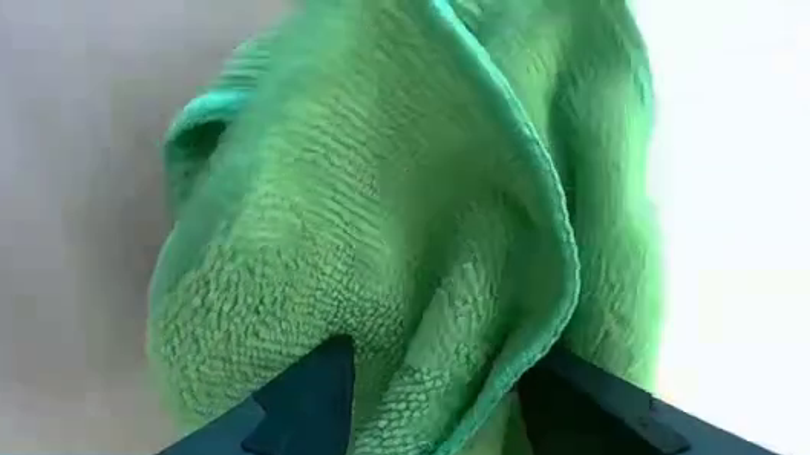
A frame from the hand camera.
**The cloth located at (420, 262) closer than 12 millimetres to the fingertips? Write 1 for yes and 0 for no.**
0

